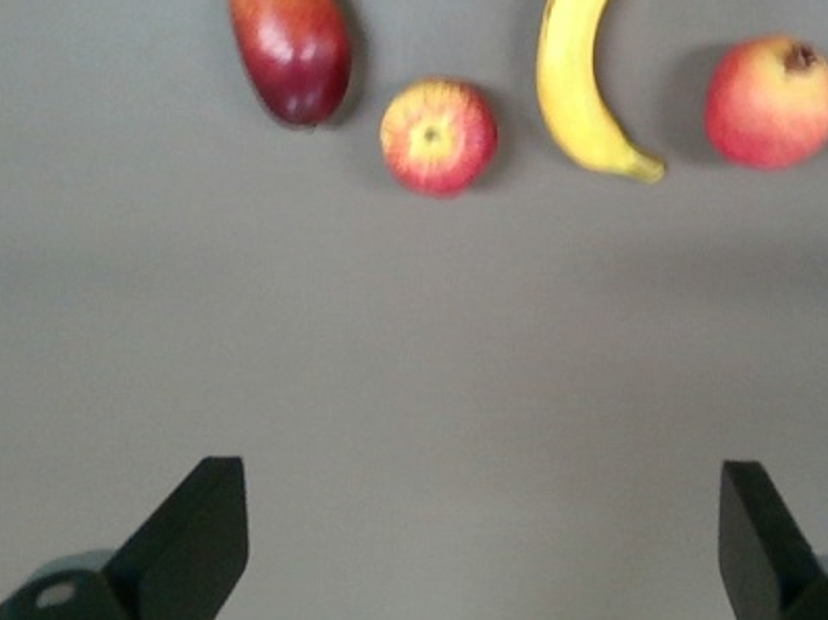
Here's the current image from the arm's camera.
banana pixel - (589, 34)
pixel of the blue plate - Can't see any blue plate.
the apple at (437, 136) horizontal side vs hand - Left.
